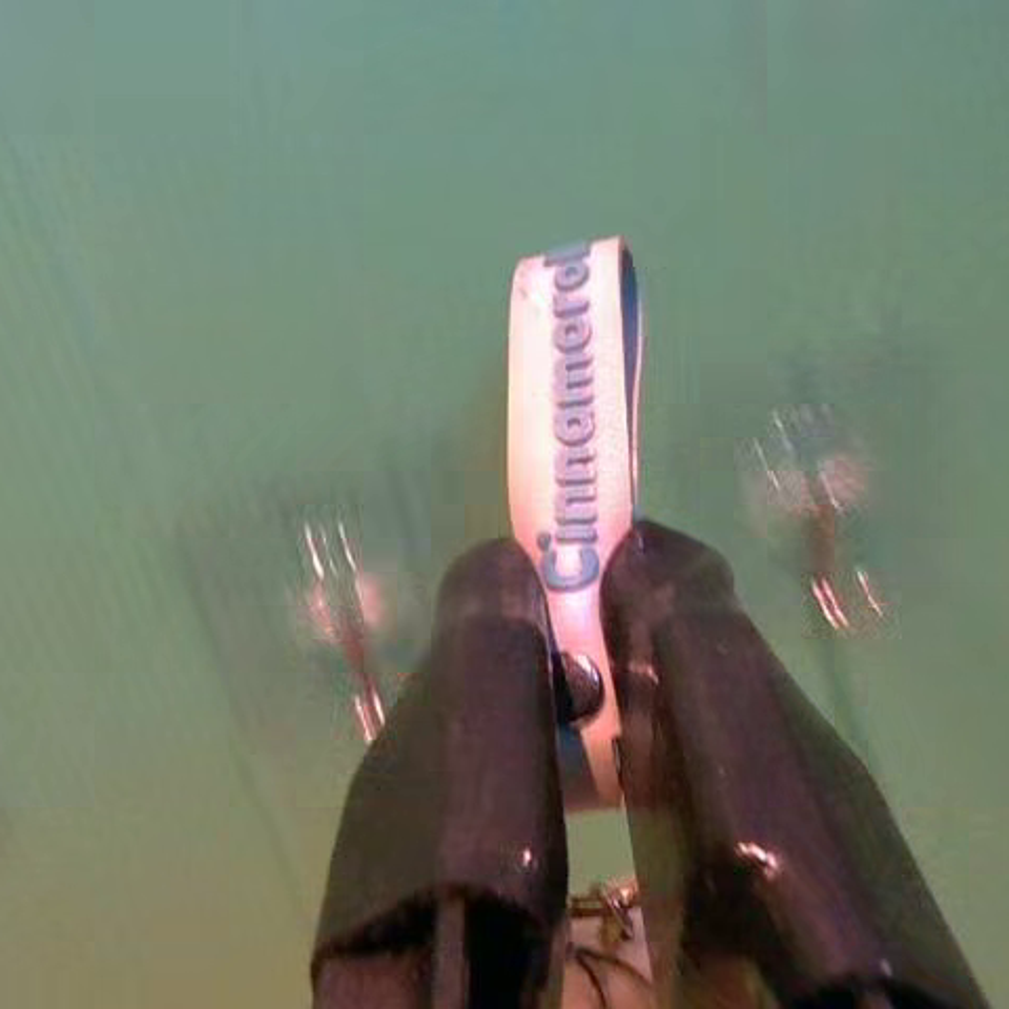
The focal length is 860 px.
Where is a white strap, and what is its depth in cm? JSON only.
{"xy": [574, 331], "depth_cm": 10.3}
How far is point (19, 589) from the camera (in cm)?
14.0
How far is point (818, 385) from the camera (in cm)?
14.4
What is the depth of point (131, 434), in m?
0.133
